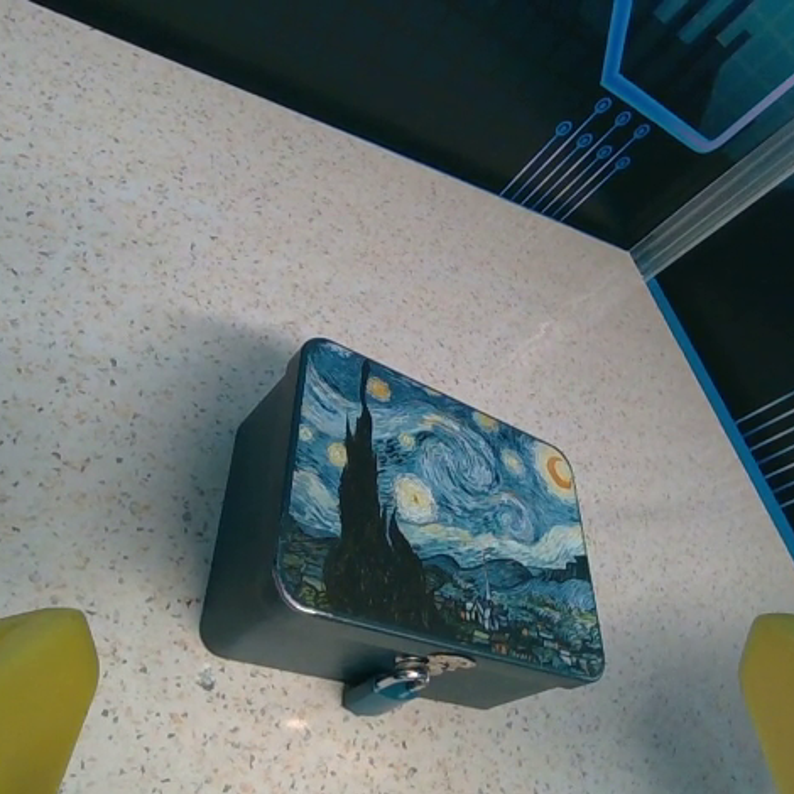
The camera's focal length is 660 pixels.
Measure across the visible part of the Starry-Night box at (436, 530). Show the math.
Real size ~ 18.3 cm
Edge pixels: (227, 491), (587, 559)
Size in pixels = sqrt((587 - 227)**2 + (559 - 491)**2) = 366 px
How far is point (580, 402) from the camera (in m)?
0.58
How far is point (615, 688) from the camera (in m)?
0.42
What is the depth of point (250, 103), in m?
0.50
